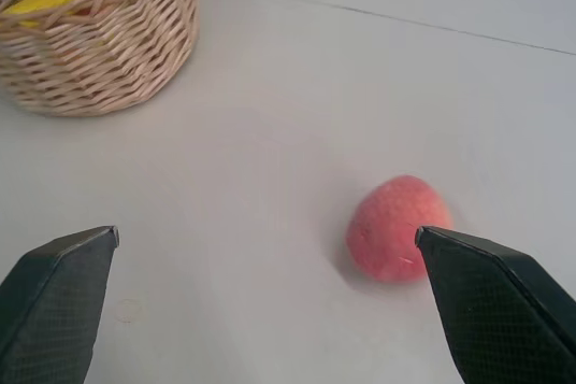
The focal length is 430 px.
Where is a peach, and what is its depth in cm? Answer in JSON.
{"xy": [405, 203], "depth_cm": 22.4}
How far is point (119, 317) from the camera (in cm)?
28.2
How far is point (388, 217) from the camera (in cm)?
23.0
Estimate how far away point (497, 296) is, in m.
0.071
